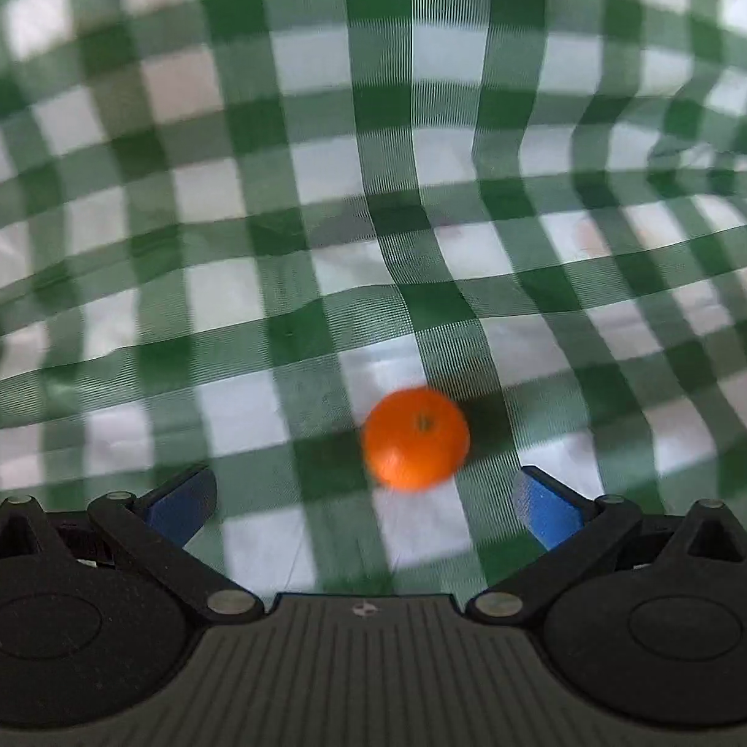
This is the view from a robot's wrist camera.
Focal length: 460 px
[request] Using clock directions with 12 straight ahead, is the green checked cloth near 202,203 nearer 3 o'clock or 9 o'clock for someone in front of the camera facing it?
[reply] 3 o'clock
[request] Sweeping sideways from the photo's centre, which direction gets you to the green checked cloth near 202,203 before you hit the edge, left or right?
[reply] left
